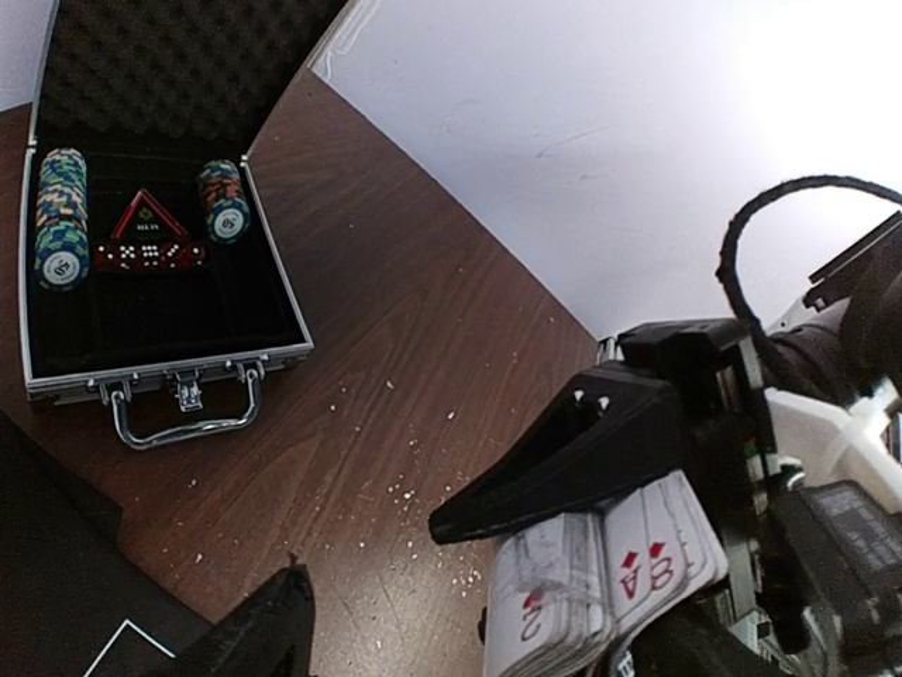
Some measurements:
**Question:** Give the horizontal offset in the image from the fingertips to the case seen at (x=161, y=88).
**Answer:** Left by 24.1 cm

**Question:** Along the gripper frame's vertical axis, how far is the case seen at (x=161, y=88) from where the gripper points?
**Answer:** Up by 15.6 cm

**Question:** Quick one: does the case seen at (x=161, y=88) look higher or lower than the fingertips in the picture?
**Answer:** Higher

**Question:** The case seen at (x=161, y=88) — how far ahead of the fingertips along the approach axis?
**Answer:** 27.1 cm

